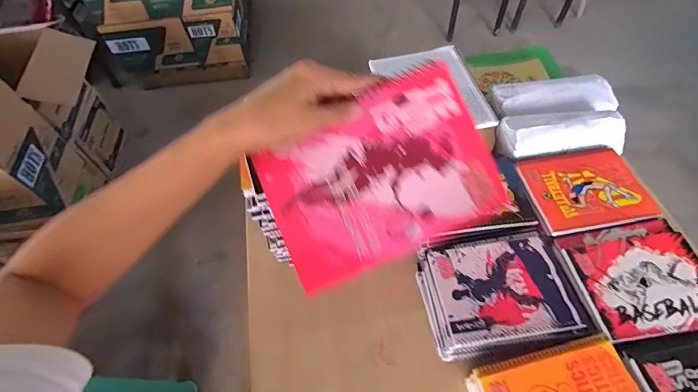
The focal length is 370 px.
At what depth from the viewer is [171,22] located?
231.7 cm

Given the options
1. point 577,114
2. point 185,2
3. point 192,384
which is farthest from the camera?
point 185,2

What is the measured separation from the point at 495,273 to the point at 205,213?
1328 mm

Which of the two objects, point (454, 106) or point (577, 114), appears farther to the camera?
point (577, 114)

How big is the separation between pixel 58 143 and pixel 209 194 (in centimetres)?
61.5

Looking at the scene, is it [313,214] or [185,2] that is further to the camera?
[185,2]

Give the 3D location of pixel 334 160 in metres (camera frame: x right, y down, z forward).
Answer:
(-0.013, -0.032, 0.323)

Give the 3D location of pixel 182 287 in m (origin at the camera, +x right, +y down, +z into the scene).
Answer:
(-0.715, 0.391, 1.570)

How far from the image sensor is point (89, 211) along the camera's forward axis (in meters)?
0.290

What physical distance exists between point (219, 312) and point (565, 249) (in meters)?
1.349

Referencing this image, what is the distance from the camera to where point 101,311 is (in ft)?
5.017

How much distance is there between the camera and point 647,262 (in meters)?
0.592

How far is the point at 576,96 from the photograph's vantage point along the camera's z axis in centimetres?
81.2

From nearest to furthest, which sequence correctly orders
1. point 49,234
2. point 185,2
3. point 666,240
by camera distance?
point 49,234, point 666,240, point 185,2

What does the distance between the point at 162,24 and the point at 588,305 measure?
8.821ft

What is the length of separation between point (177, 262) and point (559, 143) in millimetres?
1496

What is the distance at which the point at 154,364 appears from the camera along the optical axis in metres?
1.479

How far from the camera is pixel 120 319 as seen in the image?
5.034ft

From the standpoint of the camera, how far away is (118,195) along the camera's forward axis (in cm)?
29.1

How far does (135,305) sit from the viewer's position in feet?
5.097

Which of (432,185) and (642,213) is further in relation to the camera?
(642,213)

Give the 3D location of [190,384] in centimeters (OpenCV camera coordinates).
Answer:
(-61.4, 72.9, 141.7)

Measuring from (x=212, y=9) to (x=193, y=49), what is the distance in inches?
14.32
